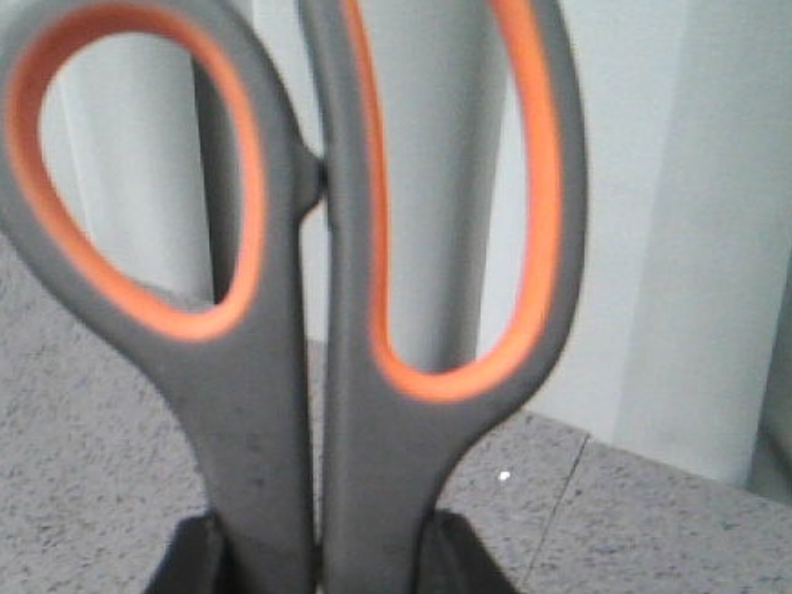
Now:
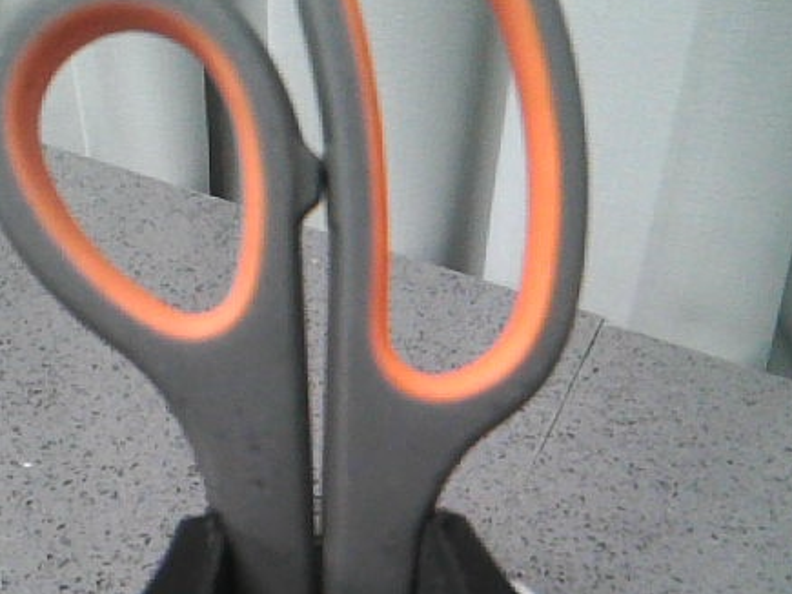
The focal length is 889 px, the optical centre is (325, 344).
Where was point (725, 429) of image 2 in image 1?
[703, 557]
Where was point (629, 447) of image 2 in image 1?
[609, 579]
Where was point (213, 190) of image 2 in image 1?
[216, 296]
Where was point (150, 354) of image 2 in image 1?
moved
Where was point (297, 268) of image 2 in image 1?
moved
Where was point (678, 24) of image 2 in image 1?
[644, 182]
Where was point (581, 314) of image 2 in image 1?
[567, 430]
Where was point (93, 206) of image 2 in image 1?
hidden
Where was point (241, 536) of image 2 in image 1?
on the gripper
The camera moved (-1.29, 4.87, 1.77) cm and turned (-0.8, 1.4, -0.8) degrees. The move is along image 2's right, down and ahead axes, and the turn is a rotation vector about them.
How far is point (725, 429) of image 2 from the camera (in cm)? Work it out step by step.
Match in image 1: (703, 557)
Lens distortion: small
Without the rotation = (703, 557) rotated by (0.8, -1.4, 0.8) degrees = (674, 547)
Shift in y = 547 - 429 = 118 px
Pixels from centre = 547 - 344 = 203 px
Depth = (focal length × move down - pixels from centre × move ahead) / shift = (889 × 4.87 - 203 × 1.77) / 118 = (4329.43 - 359.31) / 118 = 3970.12 / 118 = 33.6 cm
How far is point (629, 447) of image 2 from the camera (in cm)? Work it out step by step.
Match in image 1: (609, 579)
Lens distortion: small
Without the rotation = (609, 579) rotated by (0.8, -1.4, 0.8) degrees = (581, 568)
Shift in y = 568 - 447 = 121 px
Pixels from centre = 568 - 344 = 224 px
Depth = (focal length × move down - pixels from centre × move ahead) / shift = (889 × 4.87 - 224 × 1.77) / 121 = (4329.43 - 396.48) / 121 = 3932.95 / 121 = 32.5 cm
